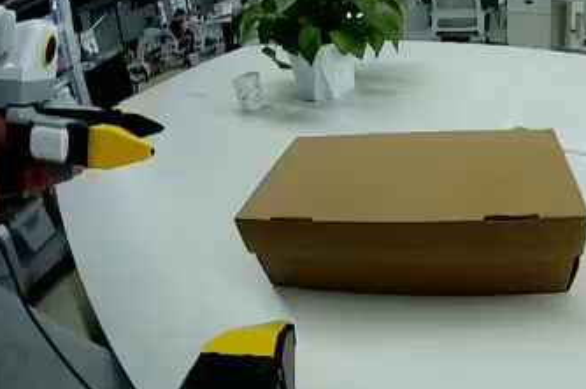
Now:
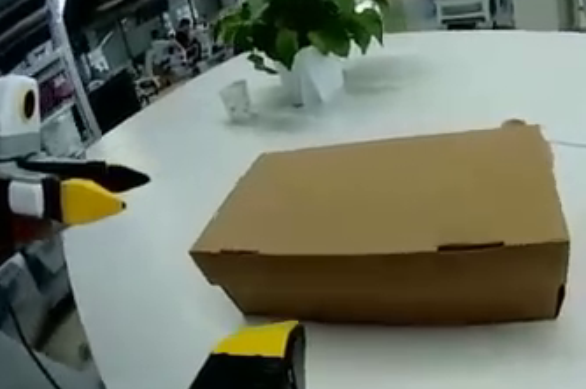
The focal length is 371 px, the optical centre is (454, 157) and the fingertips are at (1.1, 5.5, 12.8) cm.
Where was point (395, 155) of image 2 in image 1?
[428, 143]
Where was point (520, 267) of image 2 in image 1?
[545, 238]
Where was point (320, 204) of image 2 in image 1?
[364, 180]
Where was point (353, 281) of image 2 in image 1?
[395, 248]
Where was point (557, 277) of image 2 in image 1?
[574, 249]
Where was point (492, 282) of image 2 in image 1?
[518, 254]
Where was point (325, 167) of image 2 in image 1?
[363, 150]
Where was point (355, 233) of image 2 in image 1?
[402, 205]
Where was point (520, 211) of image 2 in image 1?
[544, 193]
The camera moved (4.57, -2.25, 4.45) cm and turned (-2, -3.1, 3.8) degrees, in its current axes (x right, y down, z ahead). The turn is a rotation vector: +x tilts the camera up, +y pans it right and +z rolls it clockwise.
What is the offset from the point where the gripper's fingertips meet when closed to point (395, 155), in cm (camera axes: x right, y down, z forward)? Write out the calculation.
Match in image 1: (428, 143)
Lens distortion: small
Corrected for the turn = (428, 143) rotated by (2, 3.1, -3.8) degrees = (447, 131)
Shift in x = 447 − 395 = 52 px
Pixels from centre = 447 − 454 = -7 px
Depth = (focal length × move right − pixels from centre × move ahead) / shift = (371 × 4.57 − (-7) × 4.45) / 52 = (1695.47 − (-31.15)) / 52 = 1726.62 / 52 = 33.2 cm
Right of the camera = (x − centre x) × depth / focal length = (395 − 454) × 33.2 / 371 = -5.3 cm
Down from the camera = (y − centre y) × depth / focal length = (155 − 157) × 33.2 / 371 = -0.2 cm
Offset = (right, down, depth) − fingertips = (-5.3, -0.2, 33.2) − (1.1, 5.5, 12.8) = (-6.4, -5.7, 20.4) cm
If I closed now, would that point be between the fingertips? no
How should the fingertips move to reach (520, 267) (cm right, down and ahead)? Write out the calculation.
Match in image 1: (545, 238)
Lens distortion: small
Corrected for the turn = (545, 238) rotated by (2, 3.1, -3.8) degrees = (571, 219)
Shift in x = 571 − 520 = 51 px
Pixels from centre = 571 − 454 = 117 px
Depth = (focal length × move right − pixels from centre × move ahead) / shift = (371 × 4.57 − 117 × 4.45) / 51 = (1695.47 − 520.65) / 51 = 1174.82 / 51 = 23.0 cm
Right of the camera ≈ 4.3 cm
Down from the camera ≈ 7.1 cm
Offset = (right, down, depth) − fingertips = (4.3, 7.1, 23.0) − (1.1, 5.5, 12.8) = (3.2, 1.6, 10.2) cm
If I closed now, would that point be between the fingertips? no
